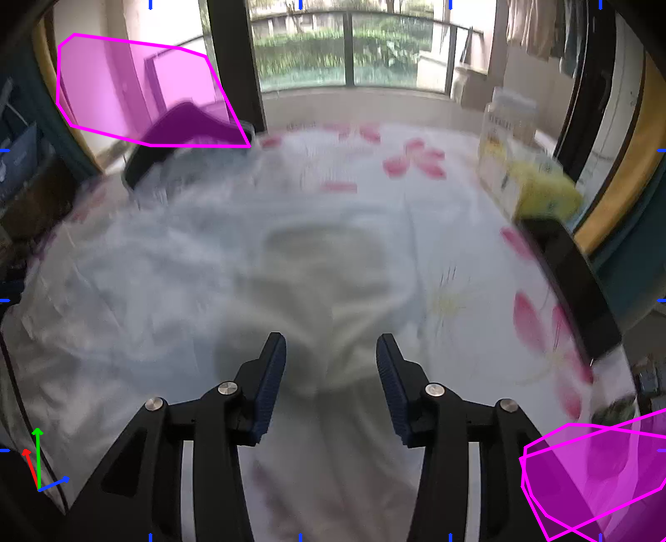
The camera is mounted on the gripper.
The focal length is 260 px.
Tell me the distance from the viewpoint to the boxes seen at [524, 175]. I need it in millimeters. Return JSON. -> {"estimate_mm": 189}
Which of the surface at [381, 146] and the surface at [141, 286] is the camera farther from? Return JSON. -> {"estimate": "surface at [381, 146]"}
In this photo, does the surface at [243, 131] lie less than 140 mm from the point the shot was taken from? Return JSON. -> {"estimate": false}
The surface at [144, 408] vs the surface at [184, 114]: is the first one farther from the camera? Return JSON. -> {"estimate": false}
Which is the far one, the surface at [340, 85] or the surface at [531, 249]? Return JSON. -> {"estimate": "surface at [340, 85]"}
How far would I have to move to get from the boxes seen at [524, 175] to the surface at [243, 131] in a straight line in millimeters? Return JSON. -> {"estimate_mm": 354}
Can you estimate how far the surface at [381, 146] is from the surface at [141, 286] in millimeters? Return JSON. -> {"estimate_mm": 336}
